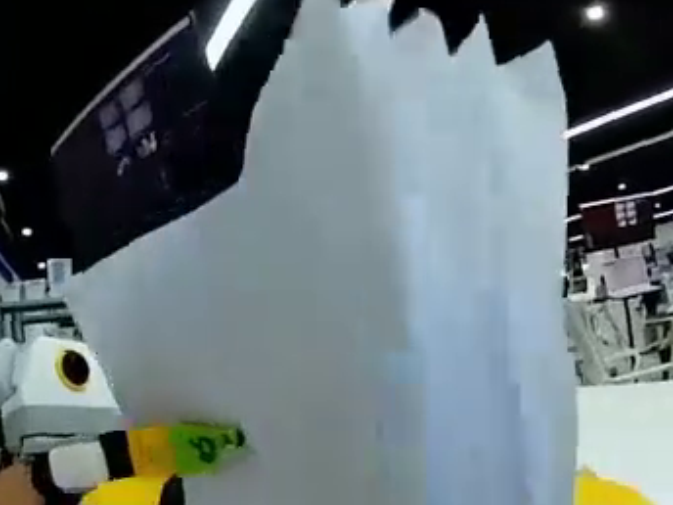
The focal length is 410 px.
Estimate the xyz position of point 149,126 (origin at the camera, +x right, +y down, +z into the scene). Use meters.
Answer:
(-0.374, -0.258, 0.739)

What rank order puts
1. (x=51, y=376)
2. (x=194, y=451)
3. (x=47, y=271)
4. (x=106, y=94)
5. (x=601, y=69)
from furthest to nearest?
1. (x=47, y=271)
2. (x=601, y=69)
3. (x=106, y=94)
4. (x=51, y=376)
5. (x=194, y=451)

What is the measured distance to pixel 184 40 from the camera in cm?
65.7

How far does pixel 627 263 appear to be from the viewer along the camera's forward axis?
95.37 inches

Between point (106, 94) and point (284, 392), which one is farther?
point (106, 94)

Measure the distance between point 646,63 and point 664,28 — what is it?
556mm

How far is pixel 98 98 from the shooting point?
77.9cm

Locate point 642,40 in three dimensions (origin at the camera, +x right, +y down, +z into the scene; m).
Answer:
(2.590, -1.967, 2.498)

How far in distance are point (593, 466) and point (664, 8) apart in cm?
360.8

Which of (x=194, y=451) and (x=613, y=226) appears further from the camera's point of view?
(x=613, y=226)

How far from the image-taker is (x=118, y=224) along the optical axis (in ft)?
2.769

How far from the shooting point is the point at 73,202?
2.950 feet

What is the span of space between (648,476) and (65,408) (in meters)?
0.575

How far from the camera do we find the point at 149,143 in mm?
750

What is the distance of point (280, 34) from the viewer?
251.6cm

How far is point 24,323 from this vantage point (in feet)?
13.800

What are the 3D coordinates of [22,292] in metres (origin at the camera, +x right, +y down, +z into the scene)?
(-3.678, 0.348, 3.762)

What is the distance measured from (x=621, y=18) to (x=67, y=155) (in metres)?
3.644

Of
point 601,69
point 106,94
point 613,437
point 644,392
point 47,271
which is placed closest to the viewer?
point 613,437

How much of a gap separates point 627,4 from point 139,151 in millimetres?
3417

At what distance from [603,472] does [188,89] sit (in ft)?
2.929

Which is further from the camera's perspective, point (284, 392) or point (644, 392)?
point (644, 392)

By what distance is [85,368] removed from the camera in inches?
8.62
